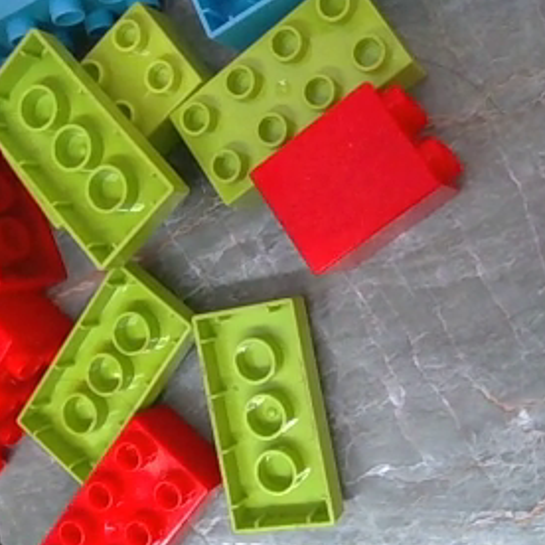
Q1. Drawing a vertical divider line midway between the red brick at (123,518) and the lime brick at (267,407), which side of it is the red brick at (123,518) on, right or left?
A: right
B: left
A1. B: left

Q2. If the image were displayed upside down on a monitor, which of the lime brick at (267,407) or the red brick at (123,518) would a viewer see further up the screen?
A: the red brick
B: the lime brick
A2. A: the red brick

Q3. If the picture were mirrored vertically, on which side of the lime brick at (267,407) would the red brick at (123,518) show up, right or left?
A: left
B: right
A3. A: left

